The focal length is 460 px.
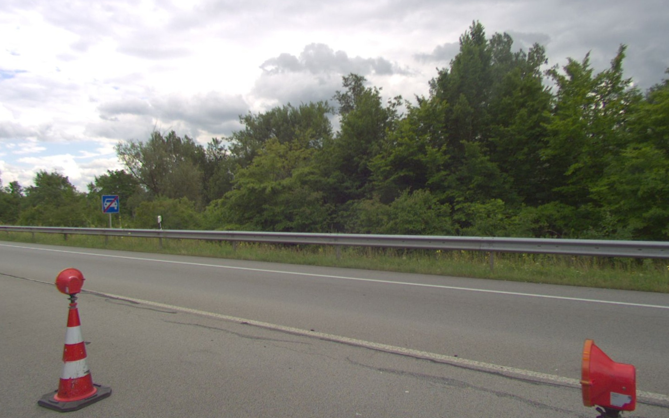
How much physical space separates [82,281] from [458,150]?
580 inches

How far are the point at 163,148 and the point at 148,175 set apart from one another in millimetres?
3831

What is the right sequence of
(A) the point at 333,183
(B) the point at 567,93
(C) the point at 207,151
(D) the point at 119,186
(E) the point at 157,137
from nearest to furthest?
(B) the point at 567,93, (A) the point at 333,183, (D) the point at 119,186, (E) the point at 157,137, (C) the point at 207,151

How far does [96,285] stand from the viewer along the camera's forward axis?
9027 mm

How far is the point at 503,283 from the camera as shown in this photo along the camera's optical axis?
881cm

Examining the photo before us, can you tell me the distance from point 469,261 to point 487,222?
249 cm

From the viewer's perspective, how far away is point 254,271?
11.2 meters

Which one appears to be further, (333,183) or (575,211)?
(333,183)

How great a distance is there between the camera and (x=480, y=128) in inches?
714

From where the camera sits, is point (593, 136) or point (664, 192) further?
point (593, 136)

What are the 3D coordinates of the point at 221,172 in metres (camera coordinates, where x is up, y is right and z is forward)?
(5.36, -17.07, 68.03)

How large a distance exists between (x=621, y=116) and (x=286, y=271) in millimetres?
12628

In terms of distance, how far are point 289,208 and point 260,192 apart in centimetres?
247

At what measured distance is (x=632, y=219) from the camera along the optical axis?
13110 millimetres

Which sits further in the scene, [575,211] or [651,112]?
[575,211]

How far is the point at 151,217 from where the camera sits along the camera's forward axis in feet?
76.0

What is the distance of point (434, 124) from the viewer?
17346 mm

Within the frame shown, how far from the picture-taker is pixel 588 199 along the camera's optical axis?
17.6 meters

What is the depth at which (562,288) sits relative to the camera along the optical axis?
27.2ft

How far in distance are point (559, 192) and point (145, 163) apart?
41136 mm

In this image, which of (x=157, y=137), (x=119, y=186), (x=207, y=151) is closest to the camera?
(x=119, y=186)

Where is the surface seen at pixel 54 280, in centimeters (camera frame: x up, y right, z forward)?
(-157, -628, 995)

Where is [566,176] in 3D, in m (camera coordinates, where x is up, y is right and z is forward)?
(1.11, 8.20, 16.90)
